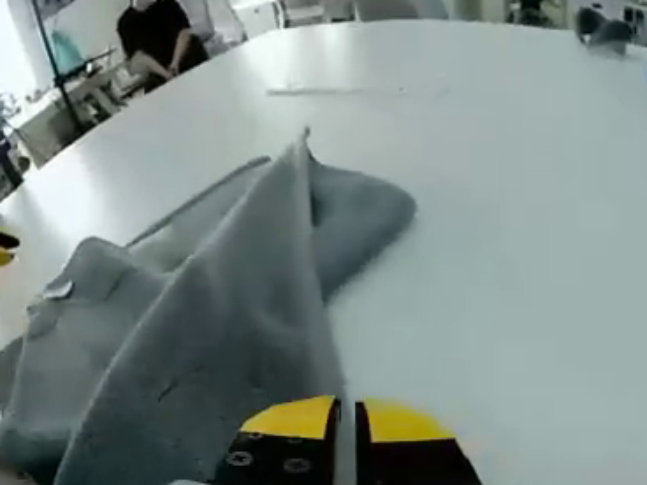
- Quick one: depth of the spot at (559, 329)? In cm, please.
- 18.2 cm
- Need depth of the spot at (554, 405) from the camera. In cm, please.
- 15.1 cm
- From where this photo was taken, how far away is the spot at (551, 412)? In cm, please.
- 14.9 cm
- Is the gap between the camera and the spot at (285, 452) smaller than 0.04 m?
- nope
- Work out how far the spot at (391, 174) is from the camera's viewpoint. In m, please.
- 0.330 m
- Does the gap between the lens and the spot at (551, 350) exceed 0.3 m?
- nope
